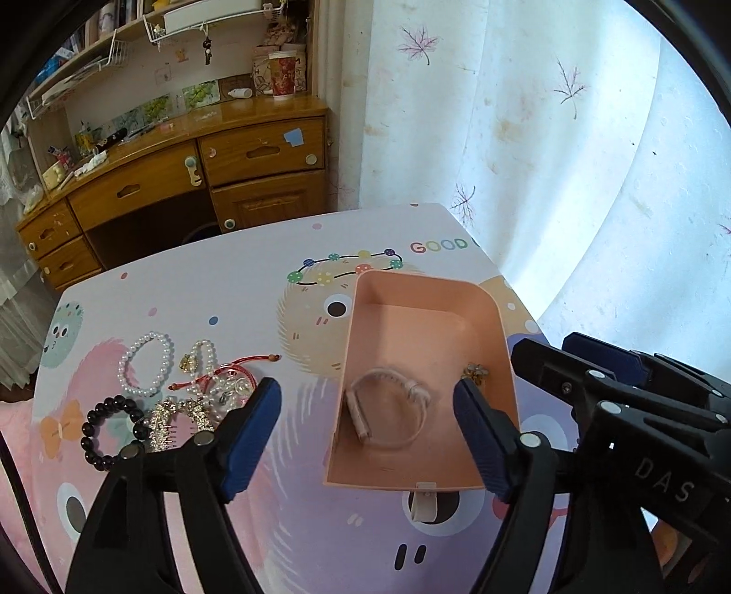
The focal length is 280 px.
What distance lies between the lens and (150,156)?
1.611 feet

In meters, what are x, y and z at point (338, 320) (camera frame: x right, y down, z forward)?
(-0.025, 0.010, 0.269)

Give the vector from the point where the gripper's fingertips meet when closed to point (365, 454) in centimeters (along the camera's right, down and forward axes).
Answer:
(0.1, 7.4, 6.1)

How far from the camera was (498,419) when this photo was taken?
0.079 m

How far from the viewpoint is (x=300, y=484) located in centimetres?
17.7

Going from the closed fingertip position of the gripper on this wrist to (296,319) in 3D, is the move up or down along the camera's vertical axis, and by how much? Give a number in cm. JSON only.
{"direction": "up", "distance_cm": 2.6}

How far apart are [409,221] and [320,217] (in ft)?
0.409

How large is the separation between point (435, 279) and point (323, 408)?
0.482 feet

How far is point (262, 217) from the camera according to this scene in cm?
77.4

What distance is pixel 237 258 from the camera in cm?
31.5

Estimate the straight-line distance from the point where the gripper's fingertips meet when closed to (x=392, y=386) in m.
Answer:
0.105

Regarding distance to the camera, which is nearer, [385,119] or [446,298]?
[446,298]

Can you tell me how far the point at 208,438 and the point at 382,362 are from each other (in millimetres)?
184

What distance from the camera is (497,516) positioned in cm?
16.1

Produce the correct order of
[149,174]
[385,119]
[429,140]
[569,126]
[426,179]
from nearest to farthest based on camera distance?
[569,126], [385,119], [429,140], [426,179], [149,174]

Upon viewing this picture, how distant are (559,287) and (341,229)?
27.4 cm

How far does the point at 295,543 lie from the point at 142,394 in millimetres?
192

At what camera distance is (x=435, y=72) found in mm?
287

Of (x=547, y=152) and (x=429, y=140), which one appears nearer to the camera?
(x=547, y=152)

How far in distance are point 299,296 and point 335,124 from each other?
58.3 centimetres

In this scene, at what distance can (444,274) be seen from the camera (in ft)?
1.039

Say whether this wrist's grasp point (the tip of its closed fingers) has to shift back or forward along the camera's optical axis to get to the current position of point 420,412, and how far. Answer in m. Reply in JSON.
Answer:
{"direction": "forward", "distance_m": 0.083}

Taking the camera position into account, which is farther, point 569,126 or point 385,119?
point 385,119

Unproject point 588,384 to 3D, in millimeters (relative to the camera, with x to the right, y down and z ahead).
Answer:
(81, 27, 75)

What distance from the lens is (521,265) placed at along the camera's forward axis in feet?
0.969

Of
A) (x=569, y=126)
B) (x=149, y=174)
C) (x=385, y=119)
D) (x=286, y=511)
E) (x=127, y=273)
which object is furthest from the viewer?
(x=149, y=174)

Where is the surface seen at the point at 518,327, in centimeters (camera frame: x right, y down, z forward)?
(16.9, 1.9, 27.6)
